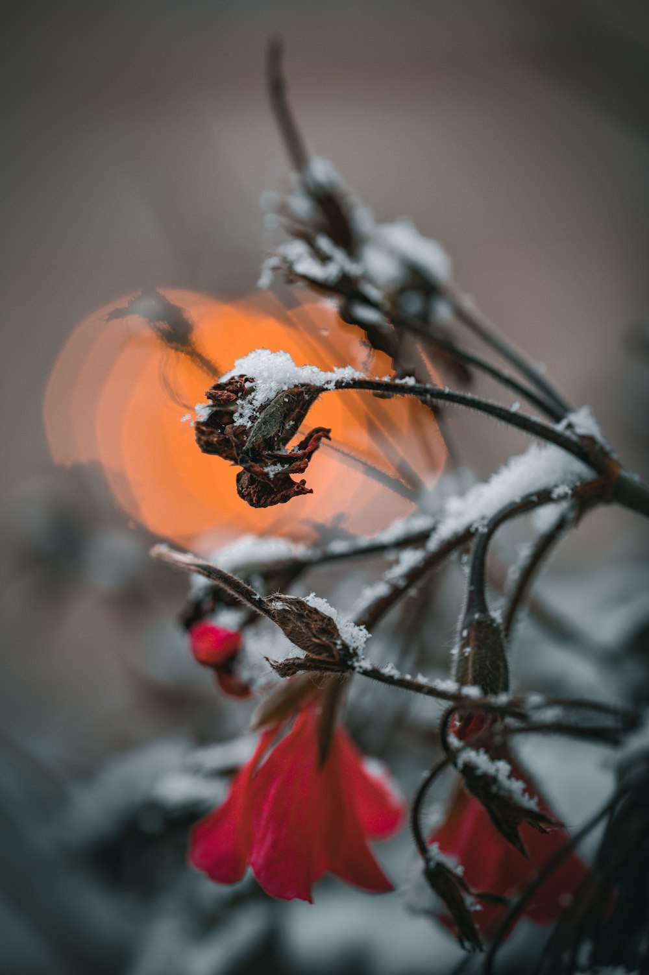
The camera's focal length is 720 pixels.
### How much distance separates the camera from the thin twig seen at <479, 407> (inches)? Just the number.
3.1

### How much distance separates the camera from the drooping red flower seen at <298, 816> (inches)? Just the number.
3.6

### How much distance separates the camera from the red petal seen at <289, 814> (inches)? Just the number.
3.6

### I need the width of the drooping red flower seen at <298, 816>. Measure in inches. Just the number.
1.2

